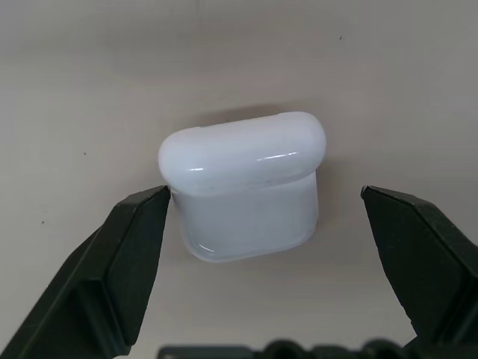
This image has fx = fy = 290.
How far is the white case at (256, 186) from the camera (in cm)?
9.1
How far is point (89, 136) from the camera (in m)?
0.102
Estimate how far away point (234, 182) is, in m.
0.084
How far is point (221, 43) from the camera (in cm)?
9.9
